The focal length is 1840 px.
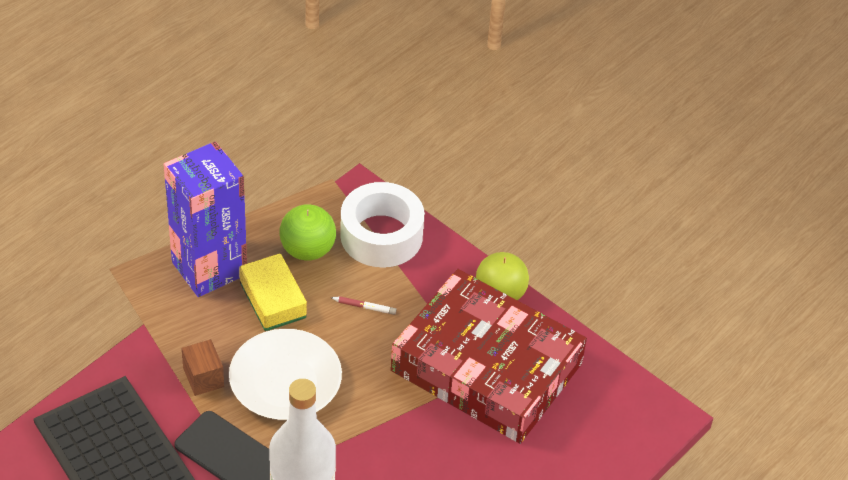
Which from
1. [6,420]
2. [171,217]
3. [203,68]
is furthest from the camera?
[203,68]

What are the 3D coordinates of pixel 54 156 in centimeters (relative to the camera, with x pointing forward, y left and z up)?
(355.9, 71.3, 16.1)

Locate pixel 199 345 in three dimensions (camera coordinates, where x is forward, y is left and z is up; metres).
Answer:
(2.382, 0.290, -0.136)

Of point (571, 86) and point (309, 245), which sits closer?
point (309, 245)

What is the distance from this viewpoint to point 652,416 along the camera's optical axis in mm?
2400

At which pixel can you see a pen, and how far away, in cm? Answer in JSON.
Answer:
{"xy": [365, 305], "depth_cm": 248.6}

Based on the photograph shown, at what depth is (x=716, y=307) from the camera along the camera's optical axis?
11.141 feet

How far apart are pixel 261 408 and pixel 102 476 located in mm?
219

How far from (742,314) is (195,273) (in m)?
1.293

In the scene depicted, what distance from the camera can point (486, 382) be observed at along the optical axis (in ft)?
7.706

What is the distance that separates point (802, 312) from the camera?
3.398 meters

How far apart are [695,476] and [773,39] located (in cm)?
113.1

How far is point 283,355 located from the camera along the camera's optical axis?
2428mm

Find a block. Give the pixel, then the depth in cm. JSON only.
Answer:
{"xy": [203, 367], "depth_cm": 236.0}

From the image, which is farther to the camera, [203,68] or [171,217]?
[203,68]

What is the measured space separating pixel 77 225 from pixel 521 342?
4.325ft

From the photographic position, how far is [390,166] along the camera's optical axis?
3.585 meters

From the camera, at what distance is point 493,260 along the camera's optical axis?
2.476 metres

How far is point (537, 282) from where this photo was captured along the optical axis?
11.199ft
